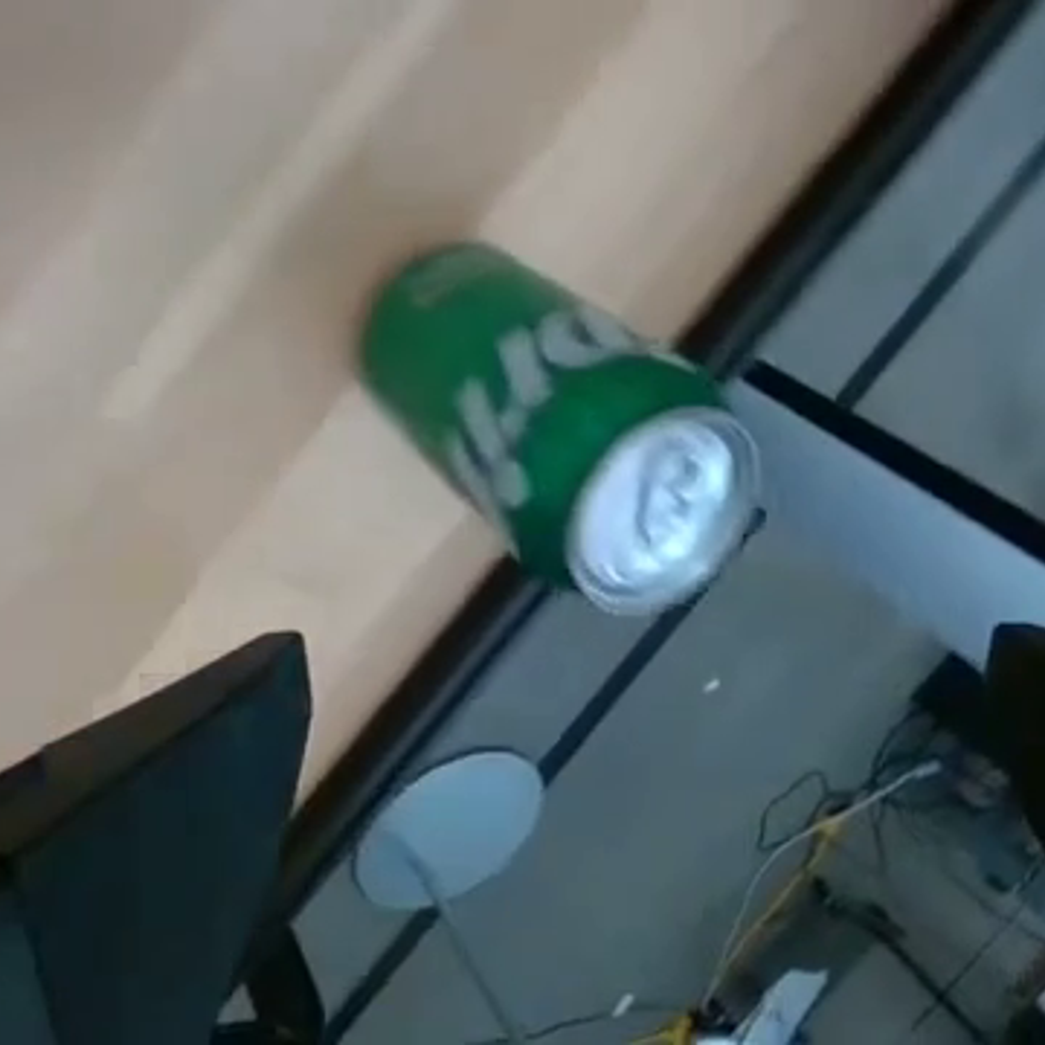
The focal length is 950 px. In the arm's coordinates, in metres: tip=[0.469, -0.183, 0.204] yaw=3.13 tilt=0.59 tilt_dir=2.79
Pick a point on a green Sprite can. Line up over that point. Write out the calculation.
Green Sprite can: at (573, 425)
Where the gripper would land: (187, 257)
Error right in the image ≈ 0.053 m
Error up in the image ≈ -0.020 m
Image right, in the arm's axes = (cos(yaw), sin(yaw)) = (cos(3.13), sin(3.13)) = (-1.000, 0.012)
Image up, in the arm's axes = (-sin(yaw), cos(yaw)) = (-0.012, -1.000)
Move = error right × image right + error up × image up = 0.053 × (-1.000, 0.012) + (-0.020) × (-0.012, -1.000) = (-0.053, 0.021) m
Goal = tip + move = (0.469, -0.183) + (-0.053, 0.021) = (0.416, -0.162) m
Length of the move = √((-0.053)² + 0.021²) = 0.057 m
Lined up already (within 0.02 m)? 0.057 ≥ 0.02, so no
